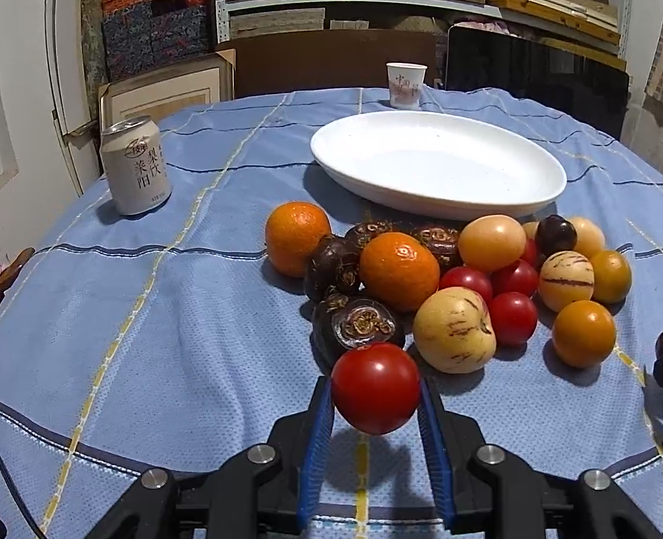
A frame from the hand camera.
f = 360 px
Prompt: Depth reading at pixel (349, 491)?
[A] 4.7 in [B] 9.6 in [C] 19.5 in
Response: A

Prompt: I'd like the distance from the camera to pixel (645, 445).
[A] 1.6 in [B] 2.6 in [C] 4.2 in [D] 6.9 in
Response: C

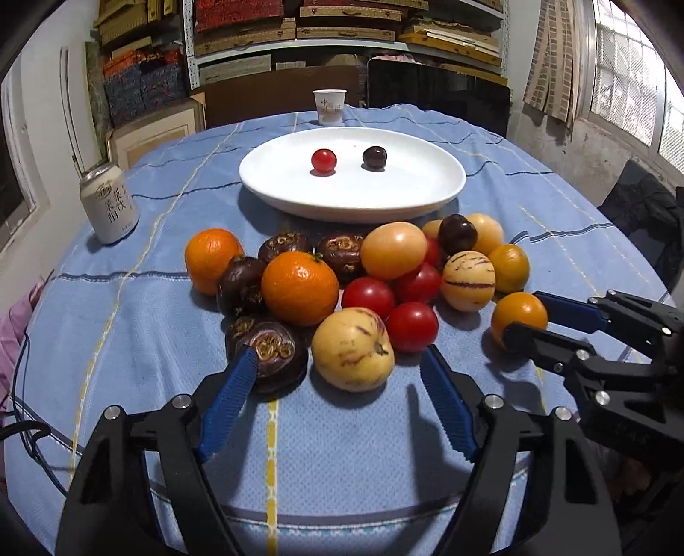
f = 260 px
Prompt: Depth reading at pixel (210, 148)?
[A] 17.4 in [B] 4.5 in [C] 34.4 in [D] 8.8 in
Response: A

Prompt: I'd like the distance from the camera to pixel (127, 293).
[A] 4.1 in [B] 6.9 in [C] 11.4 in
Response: B

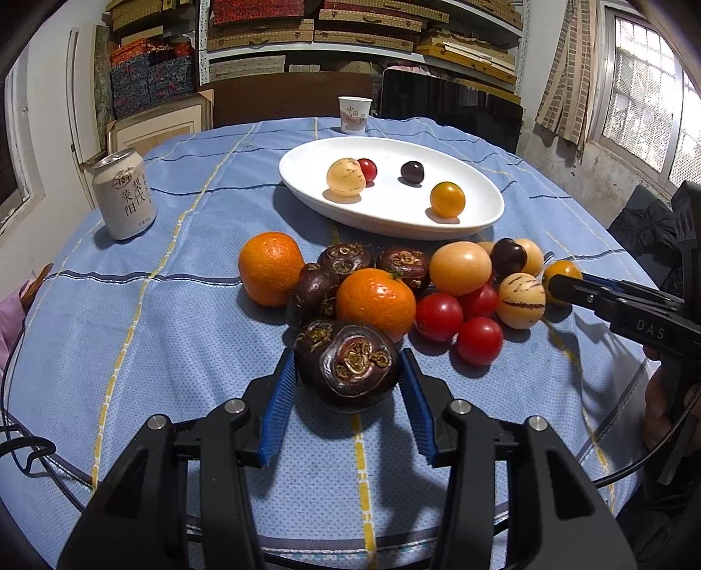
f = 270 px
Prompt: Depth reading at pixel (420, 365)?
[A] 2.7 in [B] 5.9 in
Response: B

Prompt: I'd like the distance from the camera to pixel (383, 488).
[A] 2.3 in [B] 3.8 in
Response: B

